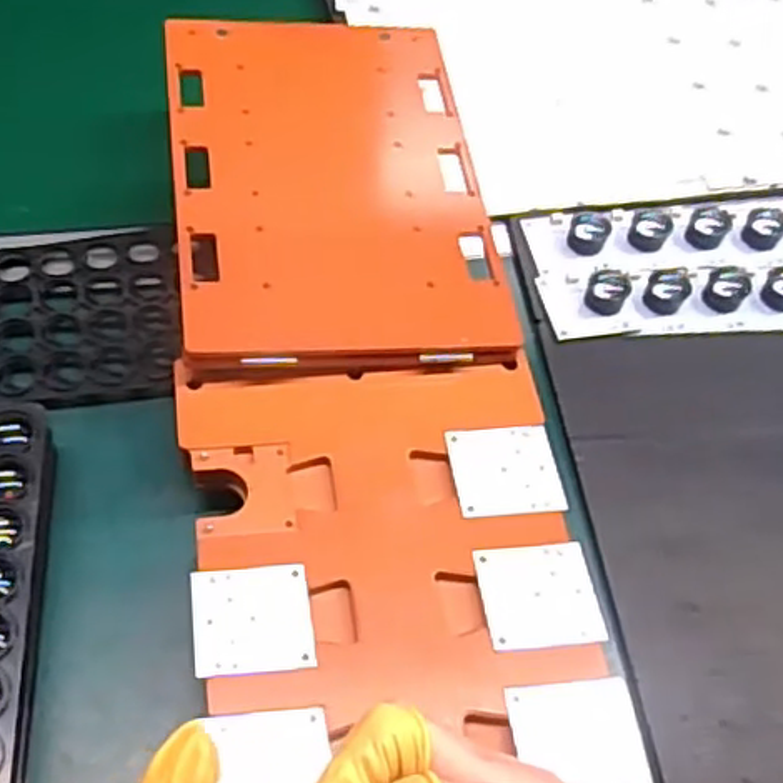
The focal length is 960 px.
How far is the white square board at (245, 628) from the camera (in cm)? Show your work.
Endpoints: (192, 621), (312, 621)
Actual size ~ 4.9 cm
Size in pixels = 312 - 192 = 120 px
Distance = focal length * actual size / size in pixels = 960 * 4.9 / 120 = 39.2 cm
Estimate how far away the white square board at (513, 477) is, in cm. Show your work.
Endpoints: (450, 472), (558, 472)
Actual size ~ 4.9 cm
Size in pixels = 558 - 450 = 108 px
Distance = focal length * actual size / size in pixels = 960 * 4.9 / 108 = 43.6 cm
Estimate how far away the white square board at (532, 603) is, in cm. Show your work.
Endpoints: (481, 602), (595, 590)
Actual size ~ 4.8 cm
Size in pixels = sqrt((595 - 481)**2 + (602 - 590)**2) = 115 px
Distance = focal length * actual size / size in pixels = 960 * 4.8 / 115 = 40.1 cm
